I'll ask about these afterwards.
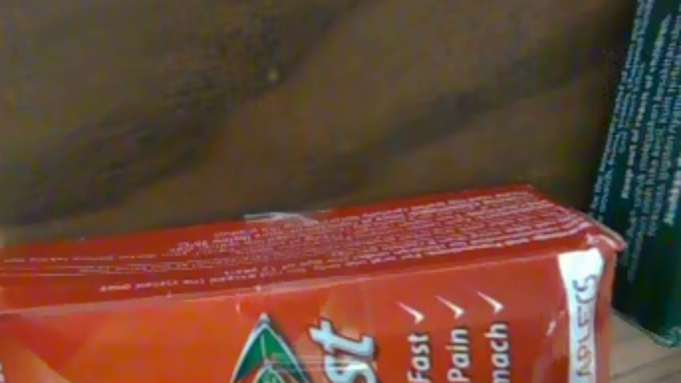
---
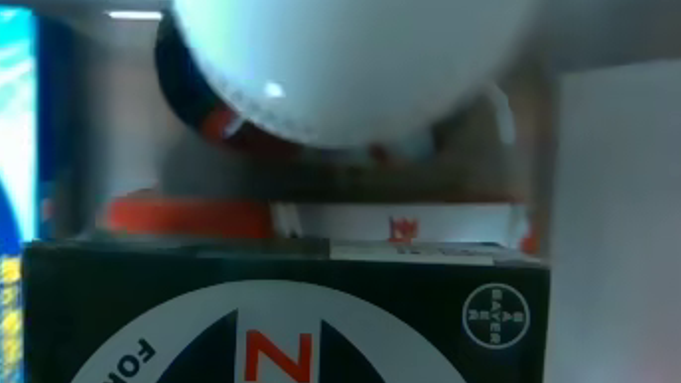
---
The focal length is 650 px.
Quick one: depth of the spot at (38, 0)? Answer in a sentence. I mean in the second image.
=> The distance between the camera and the spot at (38, 0) comes out to 15.8 centimetres.
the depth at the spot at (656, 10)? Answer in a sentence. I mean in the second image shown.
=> From the look of it, the spot at (656, 10) is 17.1 centimetres from the camera.
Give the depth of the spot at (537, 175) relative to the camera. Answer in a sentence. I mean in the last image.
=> The spot at (537, 175) is at a depth of 17.4 centimetres.
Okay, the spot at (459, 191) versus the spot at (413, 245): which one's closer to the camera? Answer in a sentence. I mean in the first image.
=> For the spot at (459, 191) versus the spot at (413, 245), closer to the camera is the spot at (413, 245).
